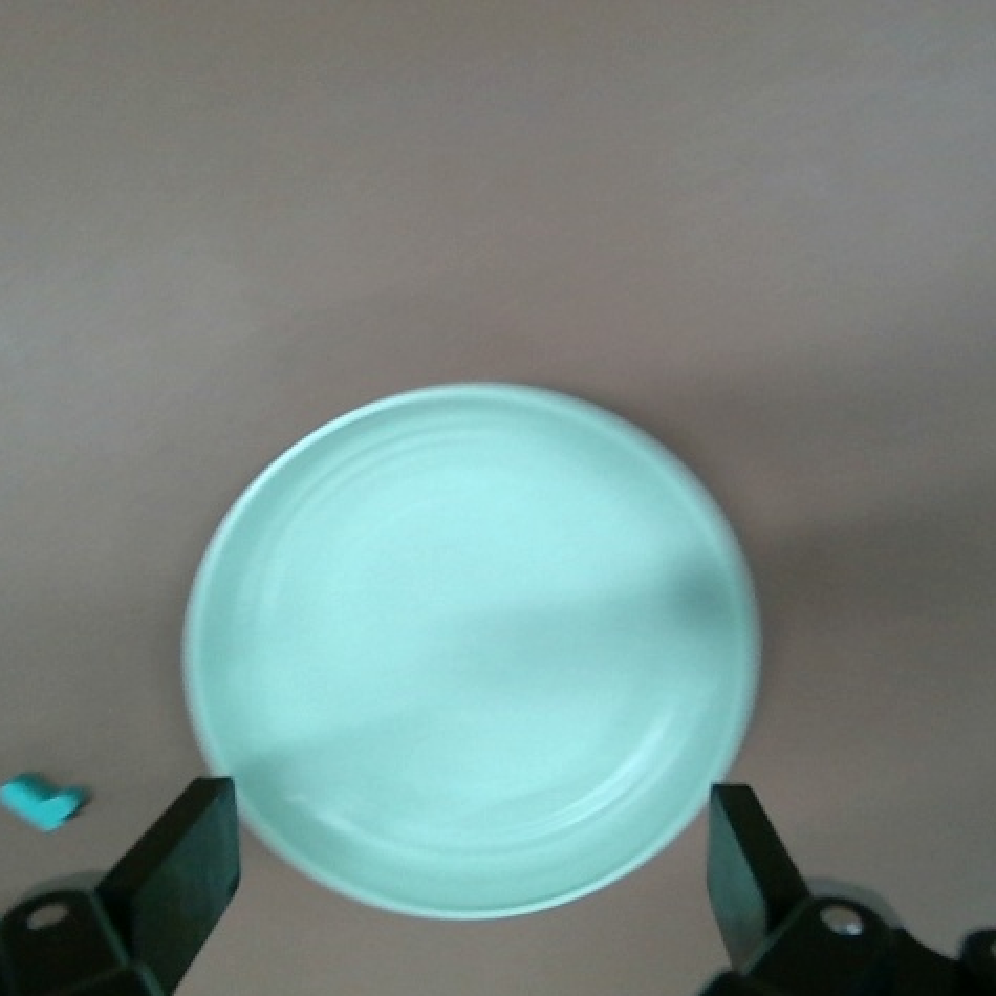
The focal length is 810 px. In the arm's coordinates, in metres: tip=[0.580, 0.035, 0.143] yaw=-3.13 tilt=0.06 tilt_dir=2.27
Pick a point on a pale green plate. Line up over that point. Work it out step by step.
Pale green plate: pixel (470, 634)
Spot straight below the gripper: (487, 606)
Gap right in the image ≈ -0.007 m
Gap up in the image ≈ -0.011 m
Image right, in the arm's axes = (cos(yaw), sin(yaw)) = (cos(-3.13), sin(-3.13)) = (-1.000, -0.012)
Image up, in the arm's axes = (-sin(yaw), cos(yaw)) = (0.012, -1.000)
Move = gap right × image right + gap up × image up = -0.007 × (-1.000, -0.012) + (-0.011) × (0.012, -1.000) = (0.007, 0.011) m
Target = tip + move = (0.580, 0.035) + (0.007, 0.011) = (0.587, 0.046) m
Length of the move = √(0.007² + 0.011²) = 0.013 m
Lined up to begin with (within 0.02 m)? 0.013 < 0.02, so yes
